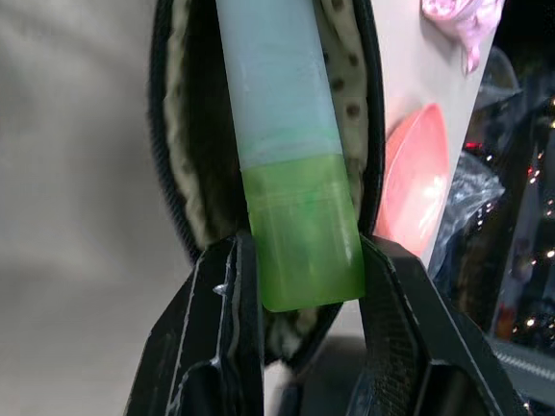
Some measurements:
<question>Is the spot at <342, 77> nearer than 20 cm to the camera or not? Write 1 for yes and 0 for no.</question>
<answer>1</answer>
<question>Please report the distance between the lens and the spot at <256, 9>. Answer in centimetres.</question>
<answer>Estimated at 9.4 cm.</answer>
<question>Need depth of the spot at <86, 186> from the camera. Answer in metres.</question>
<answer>0.140 m from the camera.</answer>
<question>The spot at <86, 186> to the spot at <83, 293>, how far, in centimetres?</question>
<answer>Roughly 4.2 cm in a straight line.</answer>
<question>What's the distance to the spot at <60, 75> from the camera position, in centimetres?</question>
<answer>About 12.8 cm from the camera.</answer>
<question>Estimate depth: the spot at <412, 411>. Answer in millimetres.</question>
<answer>The spot at <412, 411> sits about 63 mm away.</answer>
